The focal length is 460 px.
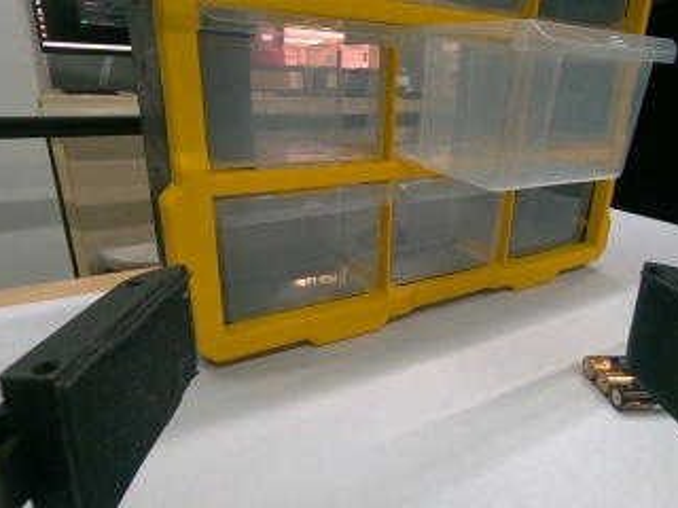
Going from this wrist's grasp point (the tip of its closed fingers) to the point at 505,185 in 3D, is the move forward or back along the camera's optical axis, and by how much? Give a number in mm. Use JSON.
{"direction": "forward", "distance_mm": 128}

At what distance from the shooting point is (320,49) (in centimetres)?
26.1

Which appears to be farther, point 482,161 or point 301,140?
point 301,140

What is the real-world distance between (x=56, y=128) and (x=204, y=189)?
93.4 cm

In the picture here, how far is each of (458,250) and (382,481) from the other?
20.8 centimetres

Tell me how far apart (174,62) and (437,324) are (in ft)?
0.792

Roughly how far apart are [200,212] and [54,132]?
3.064 feet

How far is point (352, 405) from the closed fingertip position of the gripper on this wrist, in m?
0.165

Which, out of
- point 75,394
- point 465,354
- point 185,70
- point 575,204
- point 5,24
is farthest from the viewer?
point 5,24

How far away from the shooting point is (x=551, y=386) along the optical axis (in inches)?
10.61

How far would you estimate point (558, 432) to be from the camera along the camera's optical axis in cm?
23.3

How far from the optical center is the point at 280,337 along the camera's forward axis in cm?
29.7

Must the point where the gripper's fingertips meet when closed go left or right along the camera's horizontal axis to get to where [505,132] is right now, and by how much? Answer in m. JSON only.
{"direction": "right", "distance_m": 0.071}

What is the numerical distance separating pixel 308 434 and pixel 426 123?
187 mm

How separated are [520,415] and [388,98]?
204 mm

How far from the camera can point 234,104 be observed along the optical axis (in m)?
0.251

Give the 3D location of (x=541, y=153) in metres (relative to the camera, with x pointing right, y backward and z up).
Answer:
(0.113, -0.251, 0.056)

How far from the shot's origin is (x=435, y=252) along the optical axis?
0.358 m

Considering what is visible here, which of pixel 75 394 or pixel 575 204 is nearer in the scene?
pixel 75 394

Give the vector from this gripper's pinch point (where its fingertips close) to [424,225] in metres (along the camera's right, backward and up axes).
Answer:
(0.050, -0.231, 0.029)

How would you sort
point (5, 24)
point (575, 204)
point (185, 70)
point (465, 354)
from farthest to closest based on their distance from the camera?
point (5, 24), point (575, 204), point (465, 354), point (185, 70)

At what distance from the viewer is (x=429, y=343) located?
12.47 inches

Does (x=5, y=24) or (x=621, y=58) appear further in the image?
(x=5, y=24)

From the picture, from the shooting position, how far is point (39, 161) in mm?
1221

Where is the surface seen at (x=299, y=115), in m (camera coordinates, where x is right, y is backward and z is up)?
(-0.023, -0.270, 0.081)

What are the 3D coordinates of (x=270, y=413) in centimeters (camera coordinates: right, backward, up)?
(-3.7, -25.2, -8.7)

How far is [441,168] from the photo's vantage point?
0.268 m
